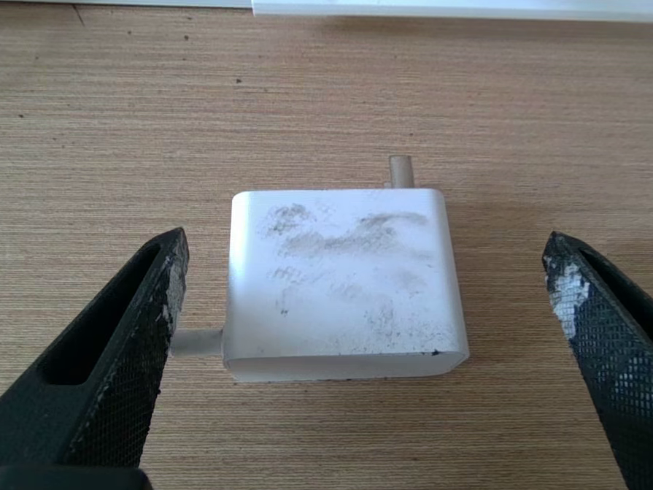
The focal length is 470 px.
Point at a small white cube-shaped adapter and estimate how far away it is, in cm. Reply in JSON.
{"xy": [344, 310], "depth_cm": 11.4}
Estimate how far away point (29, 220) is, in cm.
16.2
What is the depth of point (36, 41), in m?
0.19
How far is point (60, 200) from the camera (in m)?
0.17
